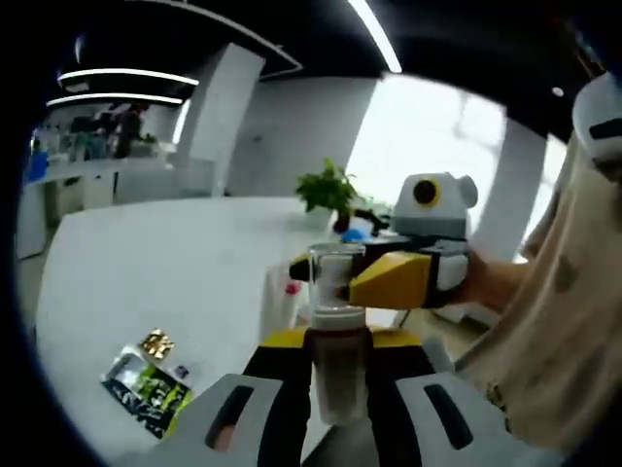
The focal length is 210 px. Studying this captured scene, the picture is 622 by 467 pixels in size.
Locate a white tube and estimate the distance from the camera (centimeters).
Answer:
(288, 304), 35.5 centimeters

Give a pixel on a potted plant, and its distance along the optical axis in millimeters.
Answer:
[330, 190], 1056 millimeters

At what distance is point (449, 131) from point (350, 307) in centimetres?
248.8

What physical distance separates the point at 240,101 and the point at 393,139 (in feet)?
6.822

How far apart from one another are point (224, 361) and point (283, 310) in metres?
0.151

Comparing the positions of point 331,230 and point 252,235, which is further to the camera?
point 331,230

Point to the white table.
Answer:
(155, 282)

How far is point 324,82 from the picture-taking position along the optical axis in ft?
7.593

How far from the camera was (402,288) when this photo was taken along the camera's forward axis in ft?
0.285

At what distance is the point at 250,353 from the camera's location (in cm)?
32.2

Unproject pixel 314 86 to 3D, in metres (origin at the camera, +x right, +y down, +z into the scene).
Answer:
(-0.235, -2.228, 2.384)

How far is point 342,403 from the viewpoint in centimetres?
9.5

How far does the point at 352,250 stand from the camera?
0.099m

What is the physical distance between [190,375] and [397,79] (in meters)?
2.994

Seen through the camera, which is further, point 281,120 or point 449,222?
point 281,120

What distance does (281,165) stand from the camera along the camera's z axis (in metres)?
2.798

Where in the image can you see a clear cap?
(335, 265)

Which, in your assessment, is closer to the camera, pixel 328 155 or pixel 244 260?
pixel 244 260

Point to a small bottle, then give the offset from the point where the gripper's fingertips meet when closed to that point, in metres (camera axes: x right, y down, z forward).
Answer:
(337, 375), offset (0.006, 0.023, -0.029)

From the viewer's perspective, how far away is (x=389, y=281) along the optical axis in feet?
0.271

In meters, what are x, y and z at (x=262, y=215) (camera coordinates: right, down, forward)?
(-0.368, -0.132, 1.077)

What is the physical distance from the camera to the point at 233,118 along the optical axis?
2.225 metres
